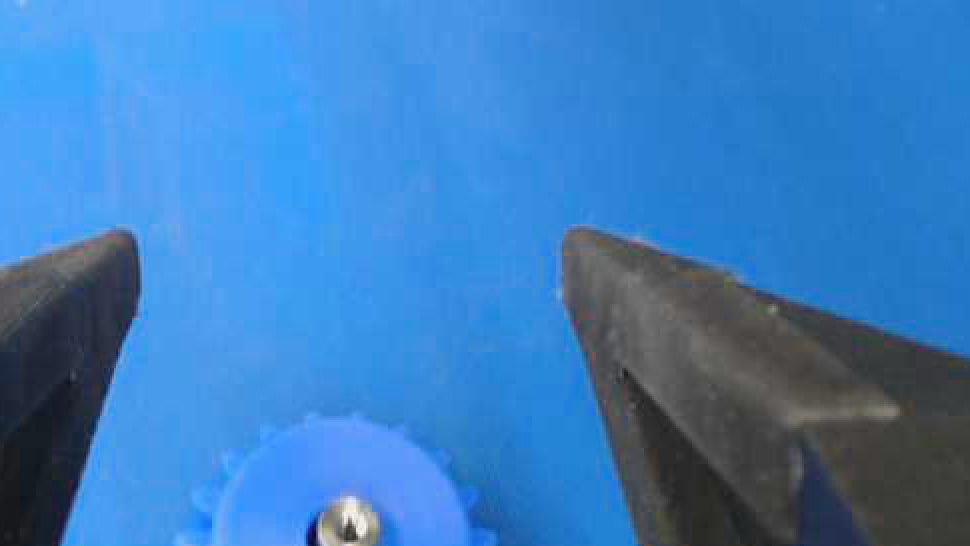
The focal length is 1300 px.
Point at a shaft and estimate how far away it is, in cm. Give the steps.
Position in the image: (347, 533)
Edges: (315, 534), (381, 534)
Size in pixels = 381 - 315 = 66 px
Physical size ≈ 1.2 cm
Depth = focal length · physical size / size in pixels = 1300 · 1.2 / 66 = 23.6 cm
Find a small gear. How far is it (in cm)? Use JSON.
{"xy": [259, 533], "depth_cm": 23.9}
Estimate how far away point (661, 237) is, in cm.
33.2
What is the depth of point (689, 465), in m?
0.126
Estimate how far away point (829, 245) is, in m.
0.335
